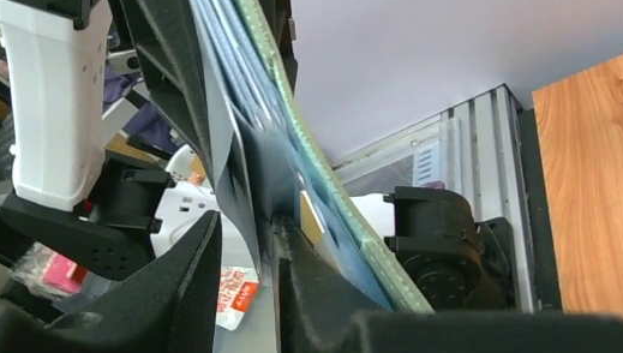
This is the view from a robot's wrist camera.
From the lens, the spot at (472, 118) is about 68 cm away.
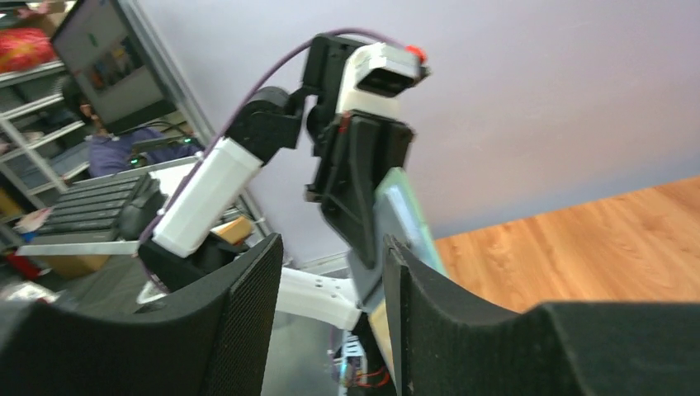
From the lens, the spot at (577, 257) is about 63 cm away.
